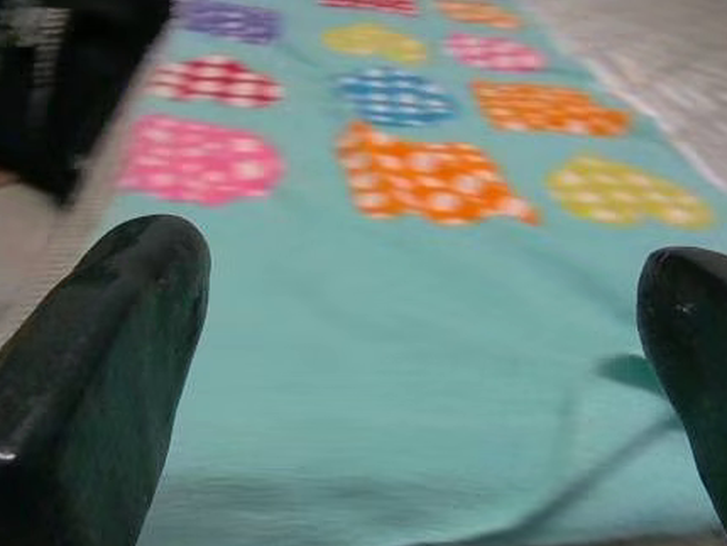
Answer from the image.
- The surface at (546,540) from the surface at (425,443), distance?
- About 2.4 inches
- i need the depth for the surface at (546,540)
- About 11.1 inches
- From where the camera stands, is the surface at (369,239) or the surface at (614,436) closer?
- The surface at (614,436)
- Distance of the surface at (325,364) from the lens?
- About 12.9 inches
- From the viewpoint of this shot, is the surface at (425,443) under 4.8 inches away?
- No
- how far away is the surface at (614,436) from the surface at (325,369)
- About 5.3 inches
- Given 6.6 inches, is the surface at (597,462) nearer the camera than that?
- No
